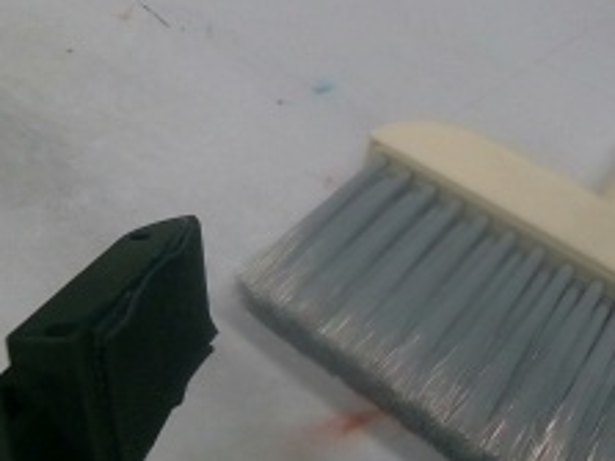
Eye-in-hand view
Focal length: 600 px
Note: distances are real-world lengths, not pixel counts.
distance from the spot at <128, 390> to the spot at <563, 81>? 0.278 m
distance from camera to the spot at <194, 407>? 0.148 m
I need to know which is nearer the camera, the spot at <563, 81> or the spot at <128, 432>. the spot at <128, 432>
